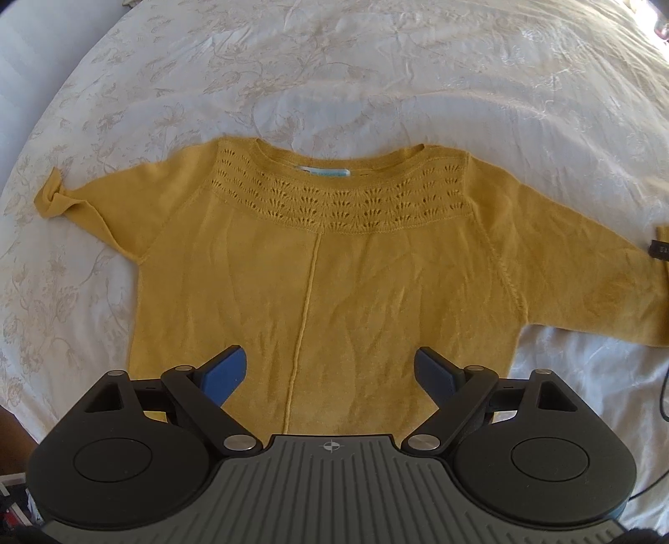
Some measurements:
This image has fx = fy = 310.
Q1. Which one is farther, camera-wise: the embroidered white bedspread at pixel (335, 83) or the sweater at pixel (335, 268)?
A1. The embroidered white bedspread.

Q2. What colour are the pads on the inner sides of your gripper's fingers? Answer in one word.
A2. Blue

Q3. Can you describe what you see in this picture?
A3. A long-sleeved knit top is spread out on a pale, floral-patterned cloth, with my black gripper in the foreground.

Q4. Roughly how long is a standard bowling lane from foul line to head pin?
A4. About 18 metres (60 feet)

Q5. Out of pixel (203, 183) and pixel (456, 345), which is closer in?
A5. Pixel (456, 345).

